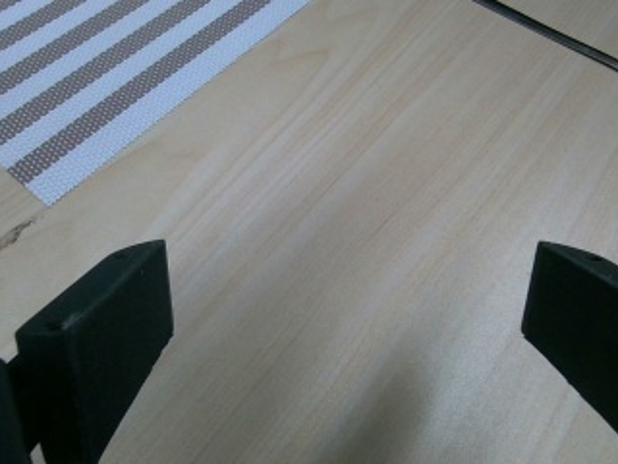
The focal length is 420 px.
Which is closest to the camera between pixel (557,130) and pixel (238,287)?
Pixel (238,287)

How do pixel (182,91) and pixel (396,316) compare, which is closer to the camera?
Pixel (396,316)

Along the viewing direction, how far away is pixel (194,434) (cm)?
Approx. 12.5cm

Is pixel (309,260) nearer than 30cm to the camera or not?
Yes

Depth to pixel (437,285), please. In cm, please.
Approx. 14.8cm

